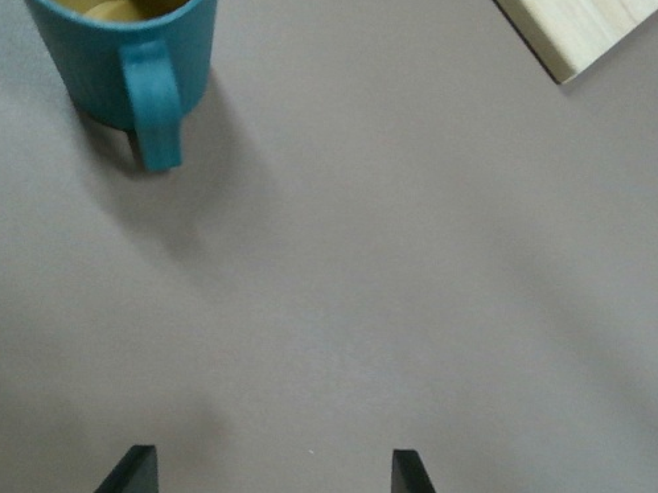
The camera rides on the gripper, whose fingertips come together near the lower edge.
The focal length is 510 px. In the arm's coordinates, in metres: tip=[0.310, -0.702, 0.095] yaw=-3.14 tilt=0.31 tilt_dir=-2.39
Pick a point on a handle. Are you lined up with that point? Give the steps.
Handle: pixel (146, 62)
Spot straight below the gripper: (241, 437)
Offset right in the image ~ -0.045 m
Offset up in the image ~ 0.151 m
Image right, in the arm's axes = (cos(yaw), sin(yaw)) = (cos(-3.14), sin(-3.14)) = (-1.000, -0.002)
Image up, in the arm's axes = (-sin(yaw), cos(yaw)) = (0.002, -1.000)
Move = offset right * image right + offset up * image up = -0.045 * (-1.000, -0.002) + 0.151 * (0.002, -1.000) = (0.045, -0.151) m
Target = tip + move = (0.310, -0.702) + (0.045, -0.151) = (0.355, -0.853) m
Length of the move = sqrt(0.045**2 + (-0.151)**2) = 0.158 m
Lined up (within 0.02 m)? 0.158 >= 0.02, so no
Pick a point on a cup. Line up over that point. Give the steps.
Cup: pixel (127, 35)
Spot straight below the gripper: (241, 437)
Offset right in the image ~ -0.051 m
Offset up in the image ~ 0.157 m
Image right, in the arm's axes = (cos(yaw), sin(yaw)) = (cos(-3.14), sin(-3.14)) = (-1.000, -0.002)
Image up, in the arm's axes = (-sin(yaw), cos(yaw)) = (0.002, -1.000)
Move = offset right * image right + offset up * image up = -0.051 * (-1.000, -0.002) + 0.157 * (0.002, -1.000) = (0.051, -0.157) m
Target = tip + move = (0.310, -0.702) + (0.051, -0.157) = (0.361, -0.859) m
Length of the move = sqrt(0.051**2 + (-0.157)**2) = 0.165 m
Lined up before the move (within 0.02 m)? 0.165 >= 0.02, so no
